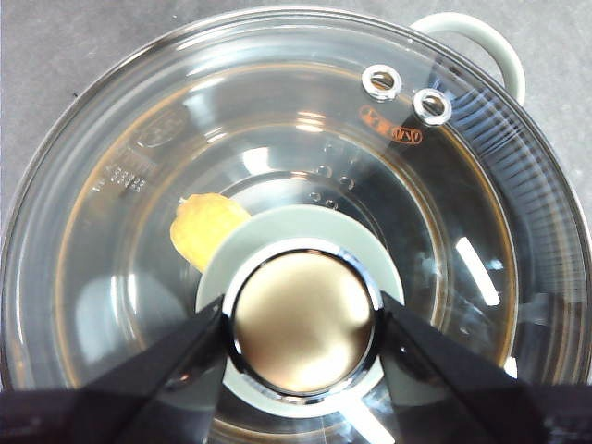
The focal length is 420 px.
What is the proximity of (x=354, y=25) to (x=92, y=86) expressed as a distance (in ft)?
0.36

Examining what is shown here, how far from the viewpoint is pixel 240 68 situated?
0.19 m

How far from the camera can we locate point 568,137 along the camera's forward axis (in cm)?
33.0

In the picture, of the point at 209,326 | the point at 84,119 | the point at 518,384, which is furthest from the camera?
the point at 84,119

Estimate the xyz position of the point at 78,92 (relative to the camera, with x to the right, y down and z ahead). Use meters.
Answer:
(-0.167, -0.097, 0.314)

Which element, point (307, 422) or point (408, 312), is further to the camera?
point (307, 422)

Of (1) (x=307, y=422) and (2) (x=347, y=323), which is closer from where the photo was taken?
(2) (x=347, y=323)

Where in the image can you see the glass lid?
(462, 185)

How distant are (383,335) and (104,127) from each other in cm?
13.7

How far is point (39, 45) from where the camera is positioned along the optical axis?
314mm

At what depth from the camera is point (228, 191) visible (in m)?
0.24

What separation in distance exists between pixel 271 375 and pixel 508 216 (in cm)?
13.7

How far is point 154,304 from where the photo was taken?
0.756ft

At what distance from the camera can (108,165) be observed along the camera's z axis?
18.2 centimetres

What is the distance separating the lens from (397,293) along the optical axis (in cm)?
13.4

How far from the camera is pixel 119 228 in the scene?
0.20 meters

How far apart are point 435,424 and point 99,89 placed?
0.16 metres

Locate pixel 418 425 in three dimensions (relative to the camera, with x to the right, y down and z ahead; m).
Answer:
(0.026, 0.047, 0.097)
